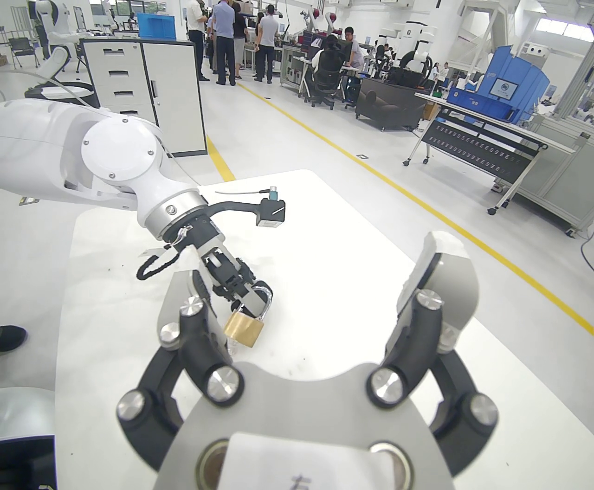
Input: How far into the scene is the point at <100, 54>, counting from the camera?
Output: 1.353 meters.
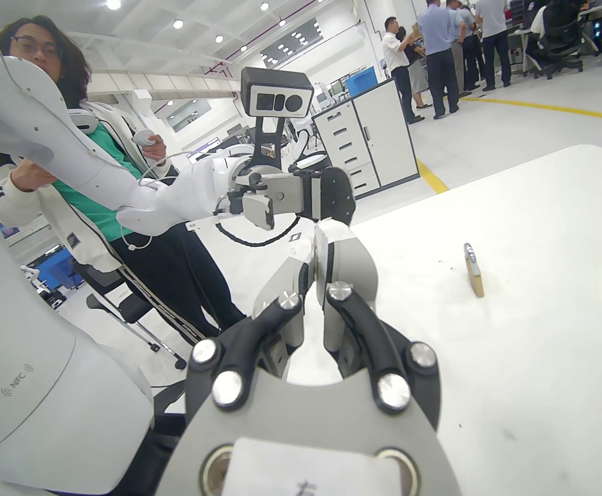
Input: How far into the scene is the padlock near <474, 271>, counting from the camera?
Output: 0.261 meters.
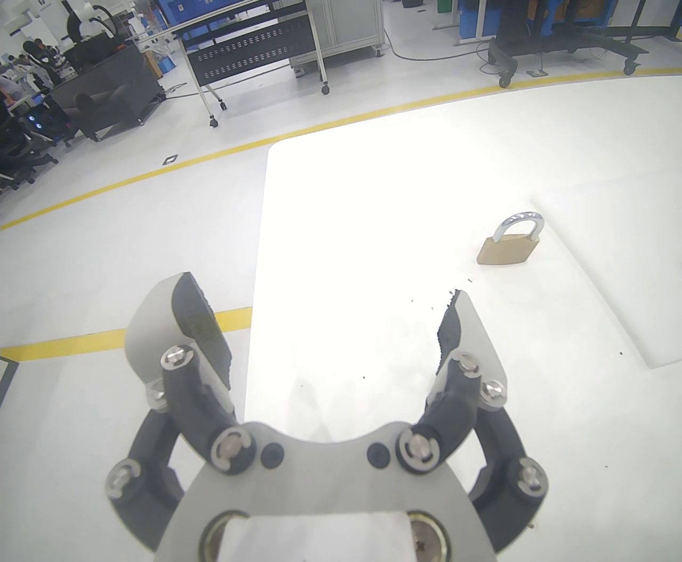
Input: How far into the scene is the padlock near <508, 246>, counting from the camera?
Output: 0.235 meters.
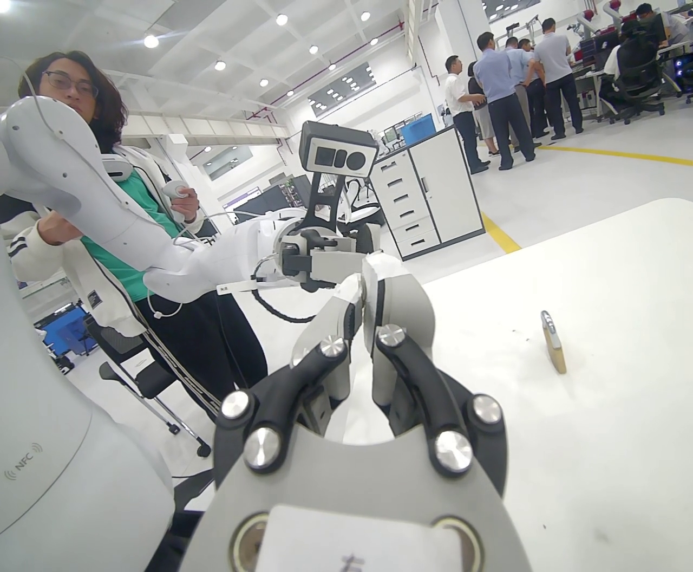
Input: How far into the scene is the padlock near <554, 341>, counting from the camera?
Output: 0.259 meters.
